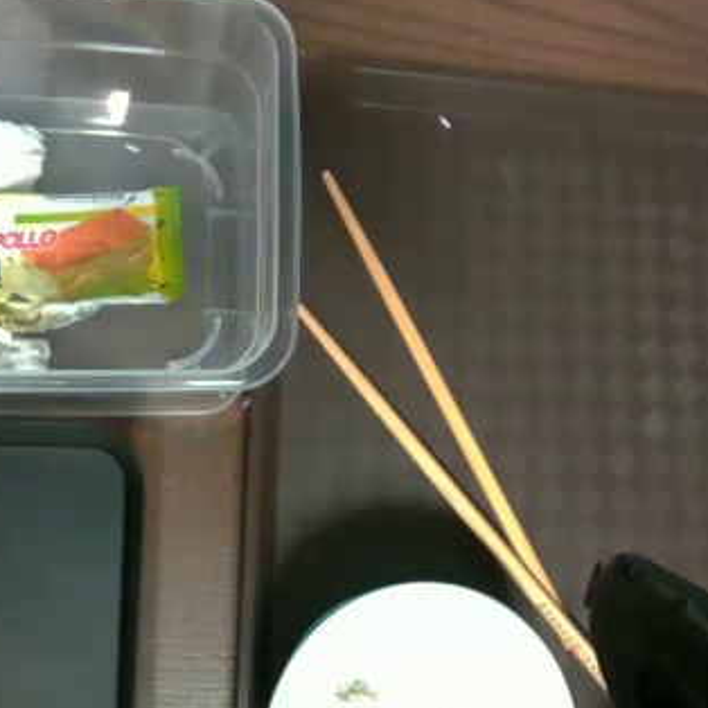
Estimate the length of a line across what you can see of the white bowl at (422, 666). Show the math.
Actual span ≈ 10.4 cm
Edges: (289, 662), (555, 662)
Span in the image = 555 - 289 = 266 px
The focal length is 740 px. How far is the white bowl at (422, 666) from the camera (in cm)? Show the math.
Distance = focal length × actual span / span in the image = 740 × 10.4 / 266 = 28.9 cm
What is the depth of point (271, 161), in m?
0.239
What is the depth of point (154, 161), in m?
0.329
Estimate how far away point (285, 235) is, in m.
0.231
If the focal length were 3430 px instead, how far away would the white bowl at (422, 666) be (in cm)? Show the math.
Distance = focal length × actual span / span in the image = 3430 × 10.4 / 266 = 134.1 cm
